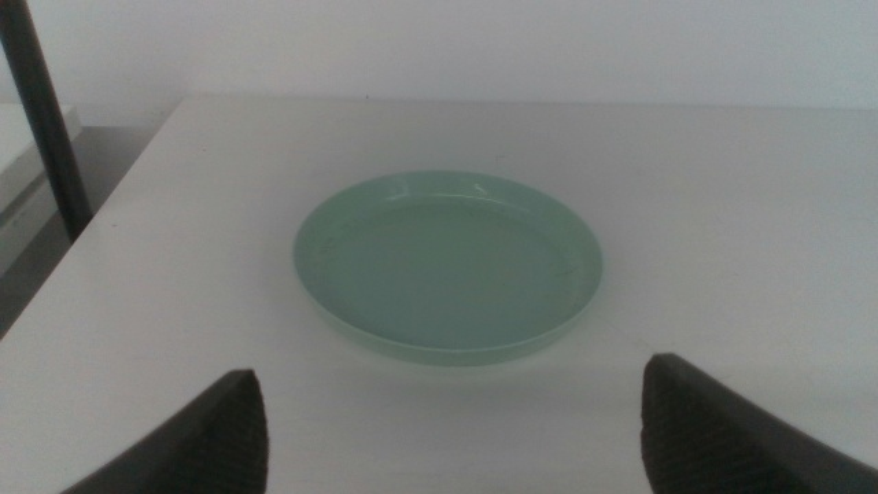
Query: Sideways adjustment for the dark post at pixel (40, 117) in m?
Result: 0.236 metres left
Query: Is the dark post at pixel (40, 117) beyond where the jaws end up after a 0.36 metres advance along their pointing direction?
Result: no
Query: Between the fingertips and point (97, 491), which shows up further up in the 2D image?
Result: the fingertips
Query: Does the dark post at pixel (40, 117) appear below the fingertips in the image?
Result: no
